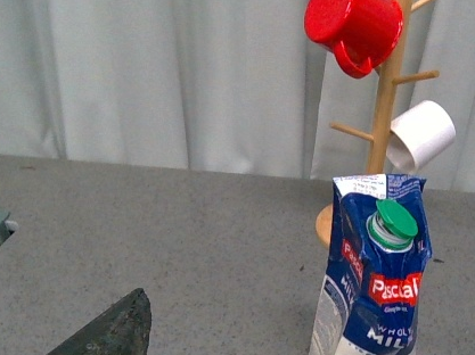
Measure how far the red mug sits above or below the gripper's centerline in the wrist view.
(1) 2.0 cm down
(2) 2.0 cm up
(2) 2.0 cm up

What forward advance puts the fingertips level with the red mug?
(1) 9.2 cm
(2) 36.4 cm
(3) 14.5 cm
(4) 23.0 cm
(2) 36.4 cm

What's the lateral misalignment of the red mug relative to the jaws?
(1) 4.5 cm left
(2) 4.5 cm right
(2) 4.5 cm right

